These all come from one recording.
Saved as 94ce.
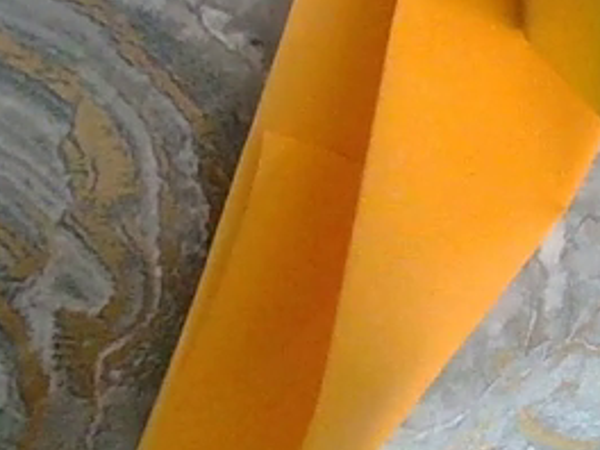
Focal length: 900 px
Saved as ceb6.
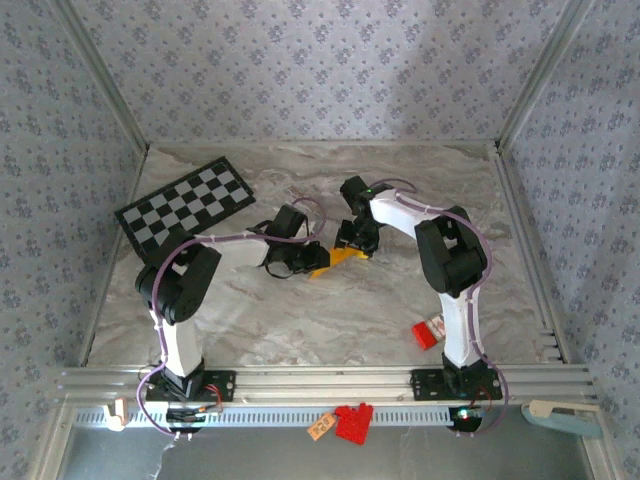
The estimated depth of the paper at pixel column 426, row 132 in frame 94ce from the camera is 4.1 in.
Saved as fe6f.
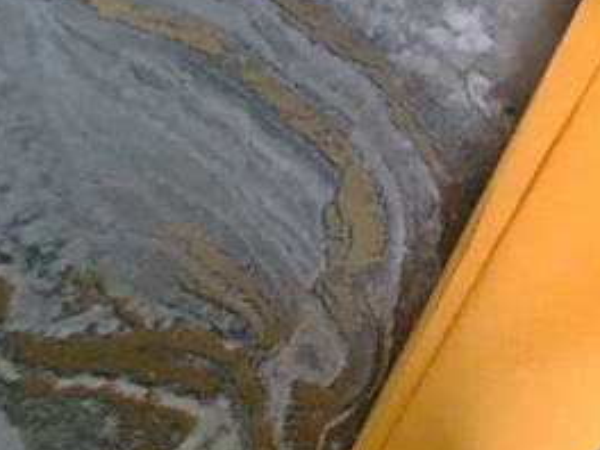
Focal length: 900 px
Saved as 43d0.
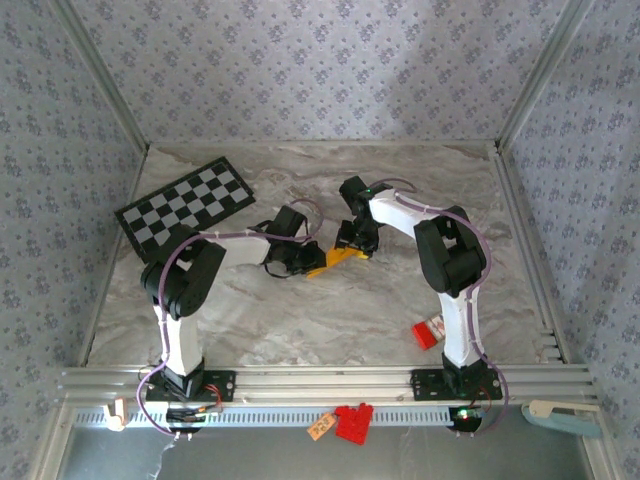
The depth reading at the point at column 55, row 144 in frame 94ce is 3.3 in.
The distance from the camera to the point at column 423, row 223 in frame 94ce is 4.2 in.
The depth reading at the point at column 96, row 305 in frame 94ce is 3.5 in.
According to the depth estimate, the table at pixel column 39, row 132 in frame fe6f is 2.5 in from the camera.
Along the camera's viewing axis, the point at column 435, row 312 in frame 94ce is 4.4 in out.
